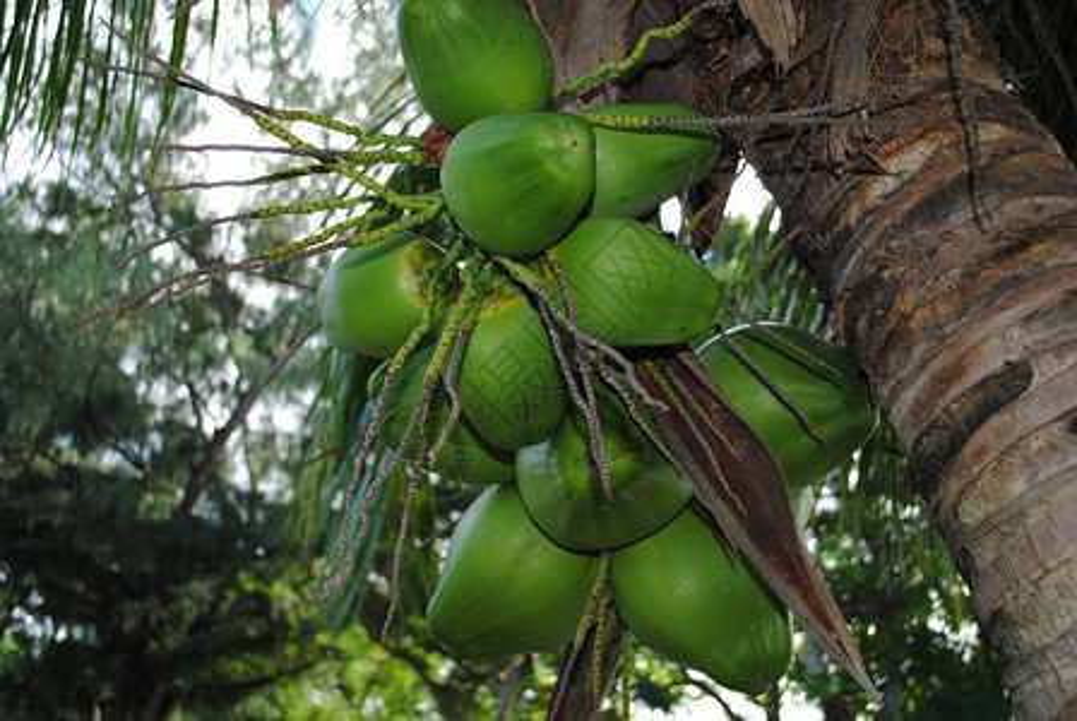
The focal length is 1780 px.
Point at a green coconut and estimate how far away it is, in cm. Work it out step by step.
Pixel: (796, 400)
Opposite edges: (727, 332), (854, 450)
Apparent span = √((854 − 727)² + (450 − 332)²) = 173 px
Real span ≈ 19.9 cm
Distance from the camera = focal length × real span / apparent span = 1780 × 19.9 / 173 = 204.8 cm
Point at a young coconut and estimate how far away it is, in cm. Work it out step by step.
Pixel: (703, 606)
Opposite edges: (628, 546), (782, 674)
Apparent span = √((782 − 628)² + (674 − 546)²) = 200 px
Real span ≈ 22.1 cm
Distance from the camera = focal length × real span / apparent span = 1780 × 22.1 / 200 = 196.7 cm
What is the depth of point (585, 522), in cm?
193.5
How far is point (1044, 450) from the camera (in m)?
1.704
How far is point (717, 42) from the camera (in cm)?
206.2
